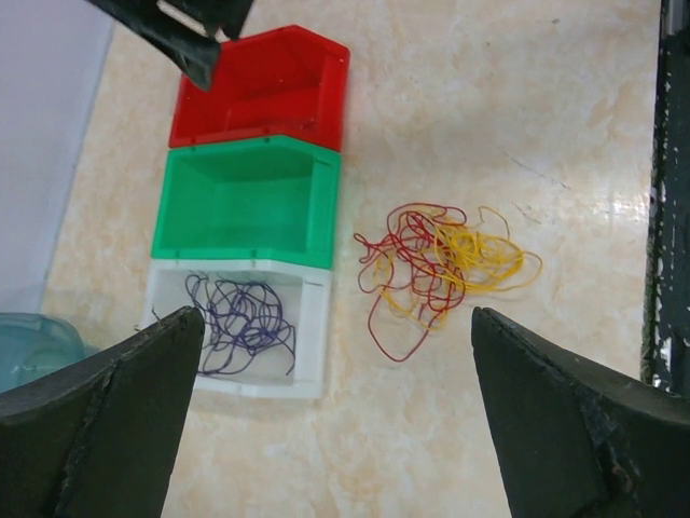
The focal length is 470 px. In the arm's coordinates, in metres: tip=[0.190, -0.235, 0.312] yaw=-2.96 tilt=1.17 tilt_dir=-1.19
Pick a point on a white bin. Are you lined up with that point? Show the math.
White bin: pixel (313, 336)
Spot straight below the gripper: (479, 360)
Gap right in the image ≈ -0.142 m
Gap up in the image ≈ 0.024 m
Image right, in the arm's axes = (cos(yaw), sin(yaw)) = (cos(-2.96), sin(-2.96)) = (-0.984, -0.181)
Image up, in the arm's axes = (-sin(yaw), cos(yaw)) = (0.181, -0.984)
Move = gap right · image right + gap up · image up = -0.142 · (-0.984, -0.181) + 0.024 · (0.181, -0.984) = (0.144, 0.002) m
Target = tip + move = (0.190, -0.235) + (0.144, 0.002) = (0.334, -0.233) m
Distance to move = √(0.144² + 0.002²) = 0.144 m
Lined up (within 0.02 m)? 0.144 ≥ 0.02, so no
